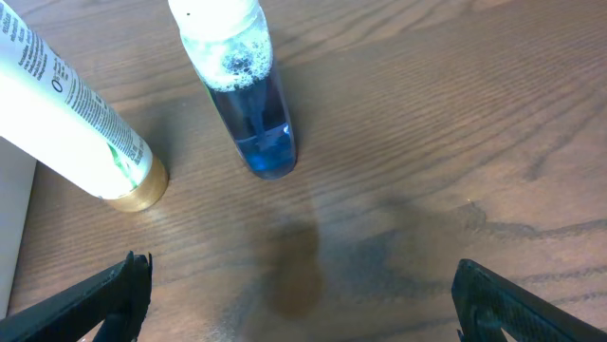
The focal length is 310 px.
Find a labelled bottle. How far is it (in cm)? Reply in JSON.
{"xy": [60, 123], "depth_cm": 15.3}
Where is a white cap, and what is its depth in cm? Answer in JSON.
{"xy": [211, 20], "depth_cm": 12.8}
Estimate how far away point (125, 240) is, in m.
0.216
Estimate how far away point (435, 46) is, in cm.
28.4
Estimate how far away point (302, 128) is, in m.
0.251
